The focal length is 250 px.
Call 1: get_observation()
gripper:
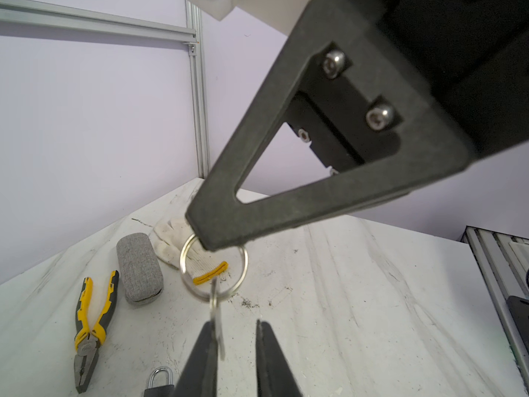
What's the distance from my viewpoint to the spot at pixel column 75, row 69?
43.7 cm
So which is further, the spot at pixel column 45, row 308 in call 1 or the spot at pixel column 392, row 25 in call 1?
the spot at pixel column 45, row 308 in call 1
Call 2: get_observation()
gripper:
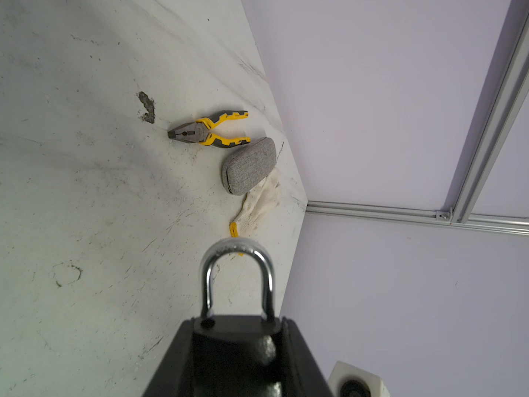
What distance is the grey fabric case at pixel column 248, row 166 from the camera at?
39.5 cm
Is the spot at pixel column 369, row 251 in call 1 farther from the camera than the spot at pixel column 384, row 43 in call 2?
yes
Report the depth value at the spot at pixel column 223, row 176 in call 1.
7.7 cm
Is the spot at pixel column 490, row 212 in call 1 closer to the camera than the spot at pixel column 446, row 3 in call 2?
no
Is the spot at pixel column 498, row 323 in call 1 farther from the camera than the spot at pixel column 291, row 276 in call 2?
no
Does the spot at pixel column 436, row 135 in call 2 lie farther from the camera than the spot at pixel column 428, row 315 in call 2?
no
